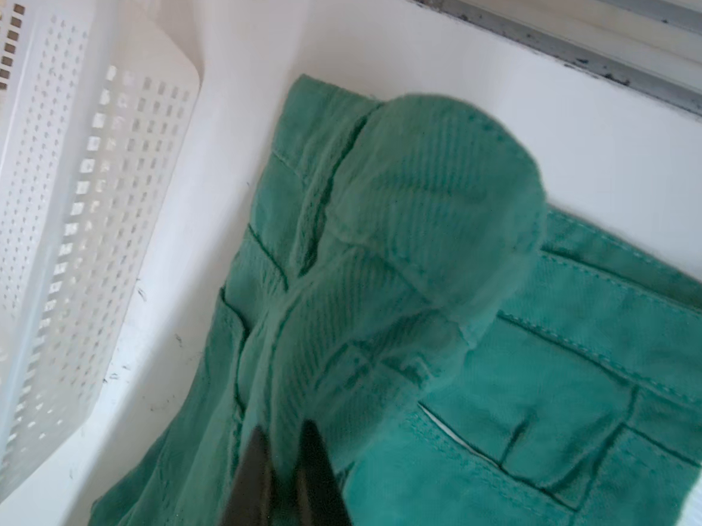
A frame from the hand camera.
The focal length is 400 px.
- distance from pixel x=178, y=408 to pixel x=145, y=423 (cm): 3.6
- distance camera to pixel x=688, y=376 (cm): 18.2
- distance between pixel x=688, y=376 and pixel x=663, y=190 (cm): 6.7
